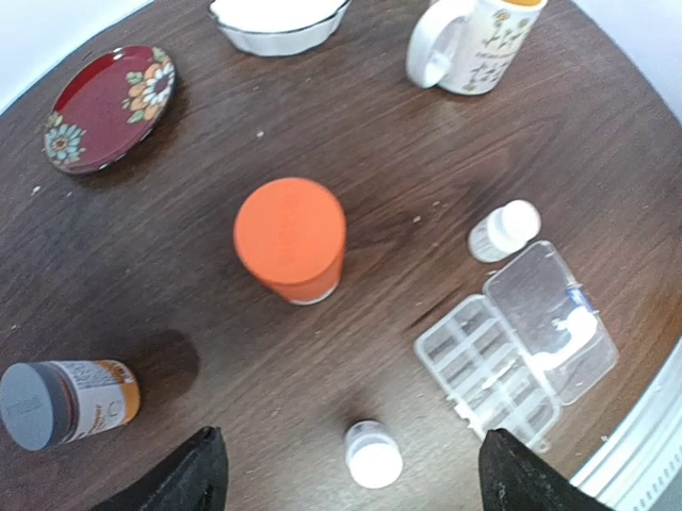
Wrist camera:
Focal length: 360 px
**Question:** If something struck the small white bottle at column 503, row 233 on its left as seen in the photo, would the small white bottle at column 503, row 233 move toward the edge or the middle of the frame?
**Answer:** the edge

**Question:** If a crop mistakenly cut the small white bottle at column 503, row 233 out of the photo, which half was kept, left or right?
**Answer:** left

